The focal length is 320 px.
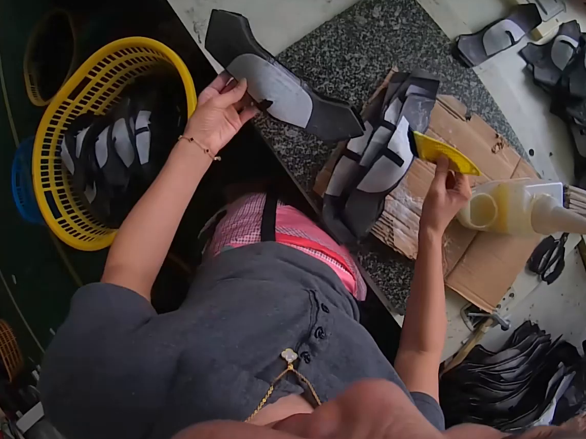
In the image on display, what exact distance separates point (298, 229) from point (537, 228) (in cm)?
41.2

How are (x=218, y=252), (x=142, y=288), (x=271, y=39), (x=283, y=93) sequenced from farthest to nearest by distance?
(x=271, y=39)
(x=218, y=252)
(x=283, y=93)
(x=142, y=288)

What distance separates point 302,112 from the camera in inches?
17.03

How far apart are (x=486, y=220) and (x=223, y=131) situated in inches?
18.66

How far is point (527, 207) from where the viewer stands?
432mm

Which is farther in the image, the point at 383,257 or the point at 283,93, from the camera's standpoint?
the point at 383,257

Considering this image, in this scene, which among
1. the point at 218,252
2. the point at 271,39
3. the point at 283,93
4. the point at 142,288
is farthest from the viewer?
the point at 271,39

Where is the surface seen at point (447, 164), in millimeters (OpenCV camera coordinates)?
(229, -78, 424)

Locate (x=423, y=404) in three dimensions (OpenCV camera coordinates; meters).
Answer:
(0.139, 0.211, 0.285)

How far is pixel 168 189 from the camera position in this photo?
0.371 meters

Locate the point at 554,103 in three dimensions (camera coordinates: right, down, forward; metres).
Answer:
(0.576, -0.239, 0.482)

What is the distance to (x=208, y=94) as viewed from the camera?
0.399 meters

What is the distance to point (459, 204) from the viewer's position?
420 millimetres

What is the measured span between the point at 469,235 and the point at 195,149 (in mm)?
525

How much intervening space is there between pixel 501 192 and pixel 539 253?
0.212m

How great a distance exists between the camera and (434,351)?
38.9 cm

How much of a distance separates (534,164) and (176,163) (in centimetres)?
68.3

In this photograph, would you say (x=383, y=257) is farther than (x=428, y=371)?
Yes

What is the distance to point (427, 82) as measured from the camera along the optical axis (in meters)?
0.506

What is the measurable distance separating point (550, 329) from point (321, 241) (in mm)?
652

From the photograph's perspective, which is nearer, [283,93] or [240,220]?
[283,93]

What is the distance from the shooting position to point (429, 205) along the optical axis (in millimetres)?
434

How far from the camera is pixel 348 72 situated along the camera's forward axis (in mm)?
535
